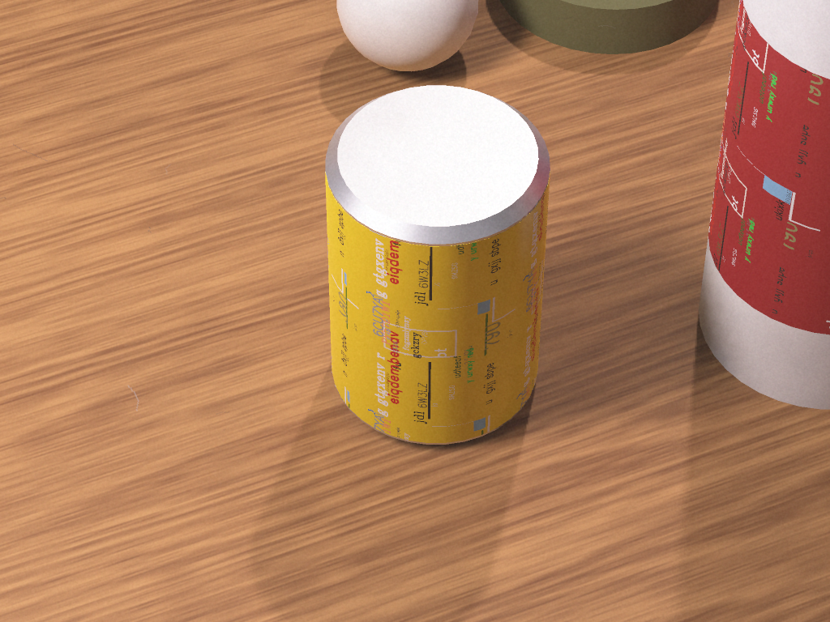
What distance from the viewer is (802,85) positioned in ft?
2.533

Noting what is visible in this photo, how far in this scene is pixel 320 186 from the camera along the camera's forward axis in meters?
0.950

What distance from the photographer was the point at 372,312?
32.21 inches

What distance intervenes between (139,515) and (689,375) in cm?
20.4

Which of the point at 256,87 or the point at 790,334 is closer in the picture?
the point at 790,334

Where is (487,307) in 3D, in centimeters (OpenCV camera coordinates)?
(2.4, -0.1, 81.2)

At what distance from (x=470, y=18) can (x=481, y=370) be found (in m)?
0.191

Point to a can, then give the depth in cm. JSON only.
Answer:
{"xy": [436, 262], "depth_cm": 79.0}

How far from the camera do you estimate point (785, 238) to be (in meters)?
0.822

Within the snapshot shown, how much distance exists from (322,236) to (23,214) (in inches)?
4.52

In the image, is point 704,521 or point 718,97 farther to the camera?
point 718,97

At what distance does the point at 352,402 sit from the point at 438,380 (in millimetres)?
44

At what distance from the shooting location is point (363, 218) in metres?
0.790

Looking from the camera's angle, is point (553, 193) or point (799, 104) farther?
point (553, 193)

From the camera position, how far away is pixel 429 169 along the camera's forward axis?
801 millimetres

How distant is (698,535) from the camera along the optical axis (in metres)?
0.839

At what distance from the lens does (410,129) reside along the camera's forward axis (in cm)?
81.3

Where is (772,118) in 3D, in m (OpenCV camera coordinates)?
(0.115, -0.062, 0.792)
